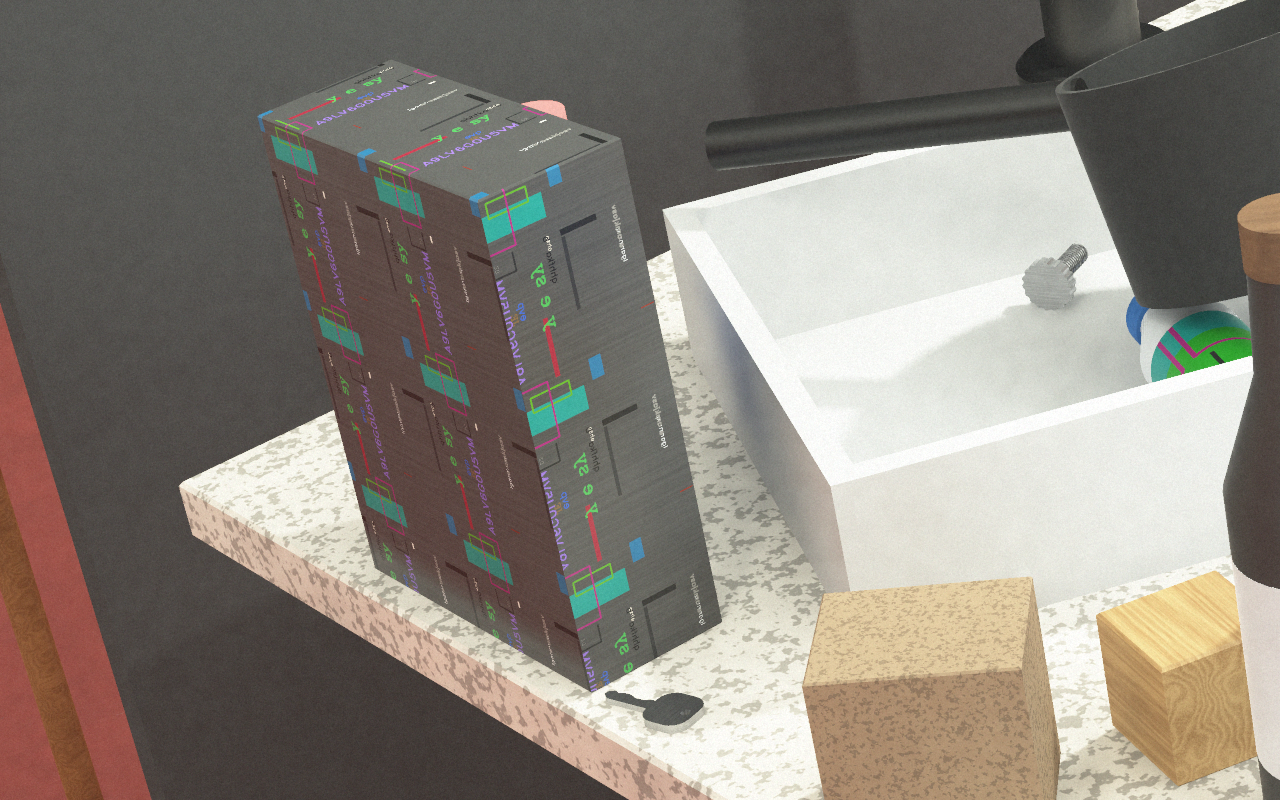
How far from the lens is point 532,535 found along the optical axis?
4.189 feet

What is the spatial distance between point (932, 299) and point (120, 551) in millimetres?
424

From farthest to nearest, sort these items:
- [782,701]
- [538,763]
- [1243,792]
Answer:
[538,763], [782,701], [1243,792]

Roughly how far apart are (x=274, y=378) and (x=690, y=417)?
0.280m

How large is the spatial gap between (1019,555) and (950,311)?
274mm

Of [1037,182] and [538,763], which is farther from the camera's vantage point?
[538,763]

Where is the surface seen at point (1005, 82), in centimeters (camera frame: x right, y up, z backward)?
(20.9, 18.2, -191.4)

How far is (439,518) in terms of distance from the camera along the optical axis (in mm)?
1342

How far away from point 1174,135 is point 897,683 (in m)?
0.305

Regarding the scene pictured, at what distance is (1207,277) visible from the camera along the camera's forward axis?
132.8 centimetres

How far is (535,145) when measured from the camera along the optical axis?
4.064 feet

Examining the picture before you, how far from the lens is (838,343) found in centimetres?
152.2

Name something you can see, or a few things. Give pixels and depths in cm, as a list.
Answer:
- box (932, 694): 111.7 cm

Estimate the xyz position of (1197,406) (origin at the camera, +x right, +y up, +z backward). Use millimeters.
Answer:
(211, -2, -1264)

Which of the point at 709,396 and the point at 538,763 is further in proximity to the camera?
the point at 538,763

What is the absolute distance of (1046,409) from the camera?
4.673ft

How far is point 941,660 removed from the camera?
1.120 metres

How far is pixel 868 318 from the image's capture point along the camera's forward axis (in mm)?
1539
